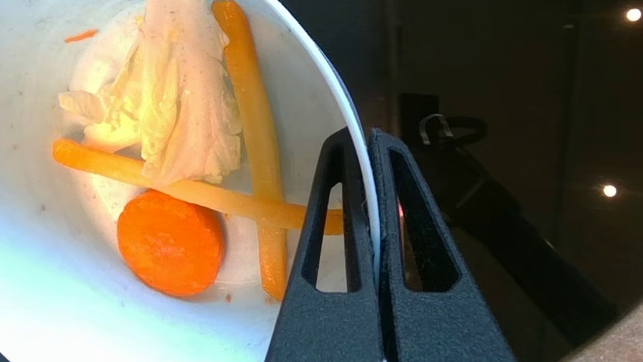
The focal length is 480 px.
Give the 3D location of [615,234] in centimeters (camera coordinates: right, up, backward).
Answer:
(13.9, -2.5, -22.4)

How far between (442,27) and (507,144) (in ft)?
0.20

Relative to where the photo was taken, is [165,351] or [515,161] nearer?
[165,351]

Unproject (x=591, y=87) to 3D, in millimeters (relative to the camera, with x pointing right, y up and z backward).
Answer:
(120, 42, -208)

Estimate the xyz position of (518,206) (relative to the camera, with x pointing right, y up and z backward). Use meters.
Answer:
(0.094, -0.012, -0.226)

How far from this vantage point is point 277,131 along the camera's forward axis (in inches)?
5.95

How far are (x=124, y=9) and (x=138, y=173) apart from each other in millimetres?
50

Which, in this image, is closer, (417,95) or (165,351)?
(165,351)

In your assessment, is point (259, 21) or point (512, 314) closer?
point (259, 21)

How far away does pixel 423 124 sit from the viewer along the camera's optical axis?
22.1 cm

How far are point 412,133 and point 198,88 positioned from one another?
4.47 inches

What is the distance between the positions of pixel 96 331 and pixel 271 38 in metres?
0.10

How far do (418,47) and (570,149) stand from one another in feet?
0.28

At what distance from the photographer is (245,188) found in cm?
15.1

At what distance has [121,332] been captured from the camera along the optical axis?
0.15 metres

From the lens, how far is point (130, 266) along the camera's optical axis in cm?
16.1

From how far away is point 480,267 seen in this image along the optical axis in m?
0.24

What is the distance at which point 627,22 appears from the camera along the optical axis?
19.9 centimetres

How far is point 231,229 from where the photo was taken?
16.0 cm

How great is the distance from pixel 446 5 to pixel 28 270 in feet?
0.62

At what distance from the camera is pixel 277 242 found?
5.91 inches
